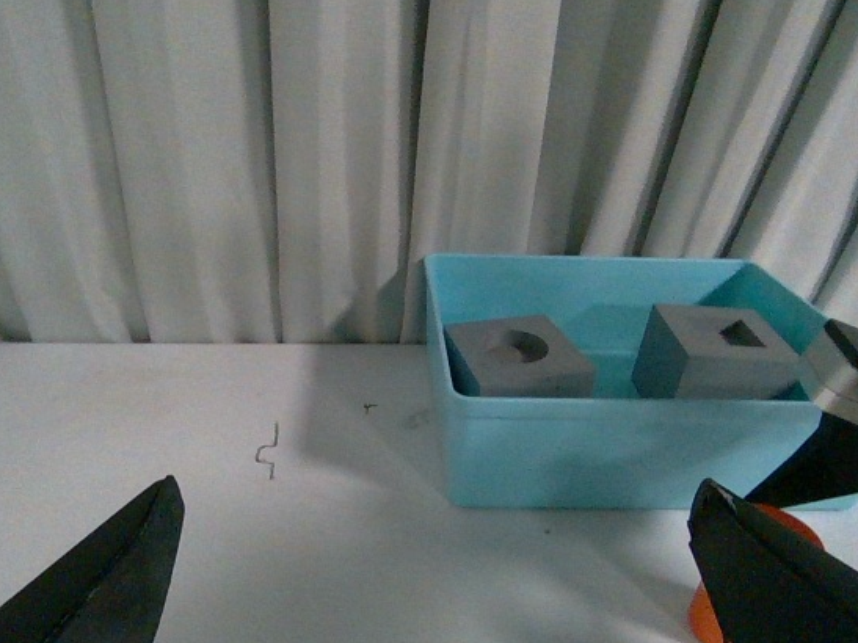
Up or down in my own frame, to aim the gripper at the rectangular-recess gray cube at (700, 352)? Down.
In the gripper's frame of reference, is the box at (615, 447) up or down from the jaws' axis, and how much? Down: 190 mm.
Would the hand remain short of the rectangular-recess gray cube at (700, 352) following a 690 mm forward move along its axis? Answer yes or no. No.
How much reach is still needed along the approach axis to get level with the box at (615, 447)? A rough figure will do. 247 mm.
